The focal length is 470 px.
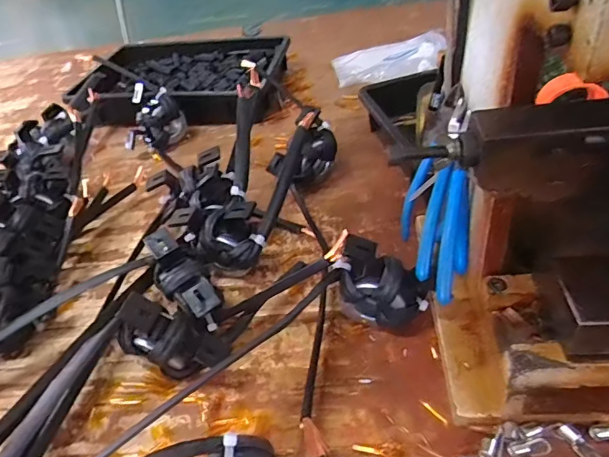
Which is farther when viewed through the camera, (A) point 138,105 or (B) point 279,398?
(A) point 138,105

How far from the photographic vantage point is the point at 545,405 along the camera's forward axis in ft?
1.198

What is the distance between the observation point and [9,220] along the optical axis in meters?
0.567

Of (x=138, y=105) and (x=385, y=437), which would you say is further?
(x=138, y=105)

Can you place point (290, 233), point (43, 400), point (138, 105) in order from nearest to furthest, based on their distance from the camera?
point (43, 400)
point (290, 233)
point (138, 105)

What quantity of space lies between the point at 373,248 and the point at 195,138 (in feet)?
1.532

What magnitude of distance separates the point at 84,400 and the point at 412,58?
0.654 metres

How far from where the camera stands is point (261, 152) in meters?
0.727

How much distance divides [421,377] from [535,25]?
0.960ft

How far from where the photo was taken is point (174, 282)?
0.457 m

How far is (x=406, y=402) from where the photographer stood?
401 millimetres

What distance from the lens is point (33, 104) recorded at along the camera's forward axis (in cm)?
98.4

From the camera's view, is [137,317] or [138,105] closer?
[137,317]

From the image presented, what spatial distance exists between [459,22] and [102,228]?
49.8 cm

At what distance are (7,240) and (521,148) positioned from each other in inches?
21.47

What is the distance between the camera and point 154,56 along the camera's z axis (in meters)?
0.994

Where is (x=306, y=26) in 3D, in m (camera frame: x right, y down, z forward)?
(0.004, -0.474, 1.108)

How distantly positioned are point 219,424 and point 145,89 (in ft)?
1.776

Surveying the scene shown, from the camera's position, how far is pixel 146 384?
0.447 metres

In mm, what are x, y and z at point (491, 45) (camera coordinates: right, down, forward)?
(129, -126, 326)

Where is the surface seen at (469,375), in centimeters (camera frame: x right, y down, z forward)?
(13.6, 12.1, 38.9)

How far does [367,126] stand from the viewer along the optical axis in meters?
0.736

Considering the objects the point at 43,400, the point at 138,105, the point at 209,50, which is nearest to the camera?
the point at 43,400
